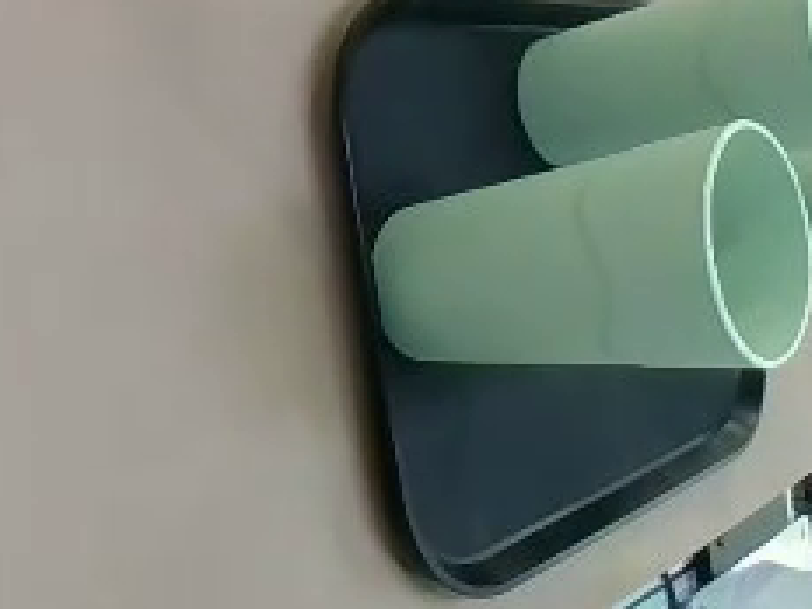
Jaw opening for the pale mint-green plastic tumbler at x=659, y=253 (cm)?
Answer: It's about 7.1 centimeters across.
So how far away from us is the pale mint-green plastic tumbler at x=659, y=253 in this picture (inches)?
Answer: I'd say 16.1 inches.
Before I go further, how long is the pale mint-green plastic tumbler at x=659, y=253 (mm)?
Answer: I'd guess 170 millimeters.
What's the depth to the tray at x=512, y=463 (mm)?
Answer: Approximately 568 millimeters.
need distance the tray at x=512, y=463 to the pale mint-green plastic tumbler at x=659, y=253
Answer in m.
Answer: Close to 0.190 meters.
